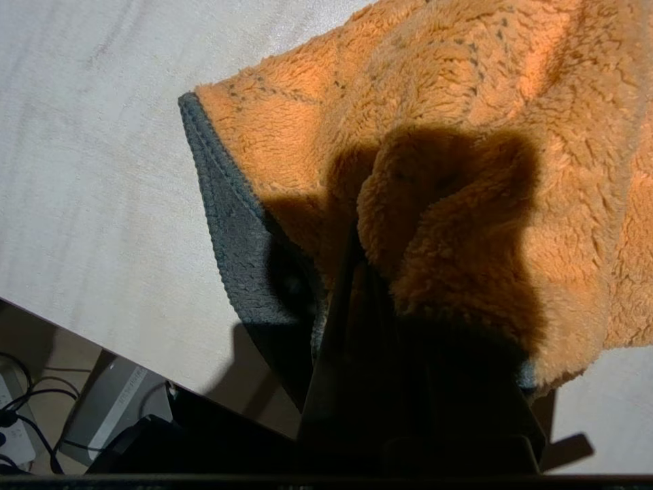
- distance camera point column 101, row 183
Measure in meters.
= 0.164
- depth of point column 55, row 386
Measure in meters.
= 1.063
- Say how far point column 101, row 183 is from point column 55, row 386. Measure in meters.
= 1.111
